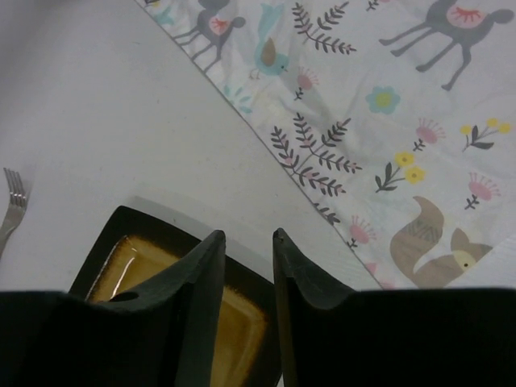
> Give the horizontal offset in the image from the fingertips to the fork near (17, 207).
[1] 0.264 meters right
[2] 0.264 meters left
[2] 0.264 meters left
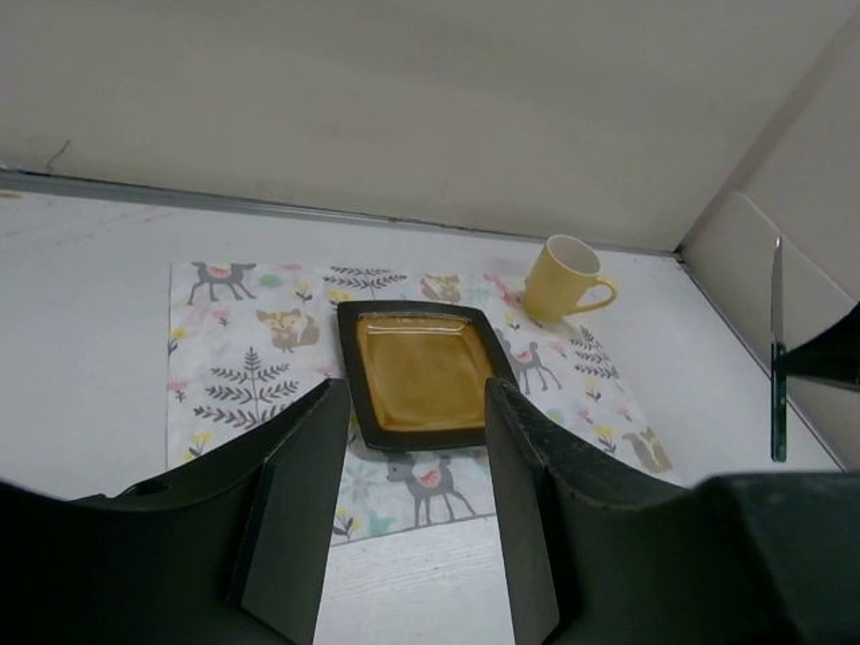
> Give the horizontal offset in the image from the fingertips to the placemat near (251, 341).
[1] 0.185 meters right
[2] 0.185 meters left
[2] 0.185 meters left
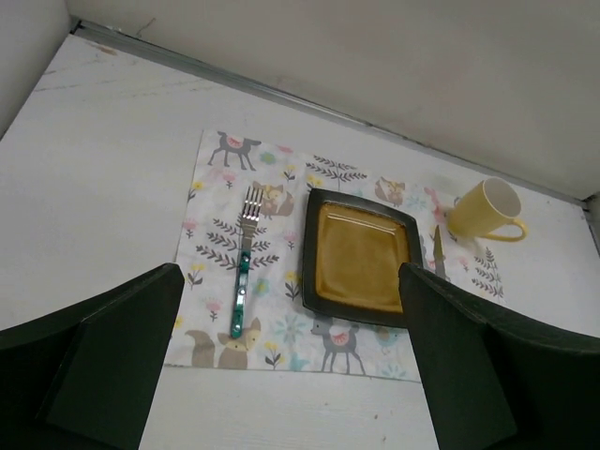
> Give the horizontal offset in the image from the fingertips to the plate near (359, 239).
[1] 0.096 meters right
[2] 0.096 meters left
[1] 0.096 meters right
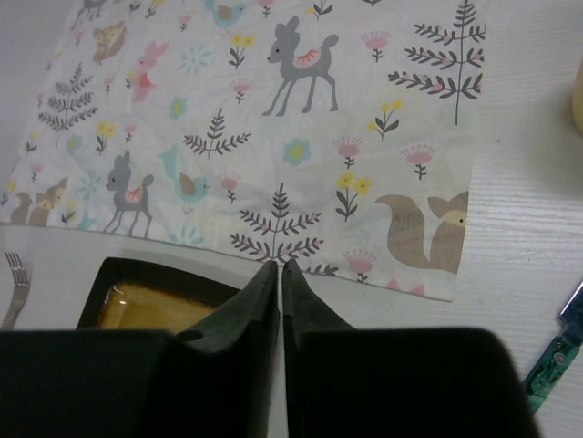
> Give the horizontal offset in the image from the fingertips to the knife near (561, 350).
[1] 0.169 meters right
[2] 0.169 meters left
[1] 0.169 meters right
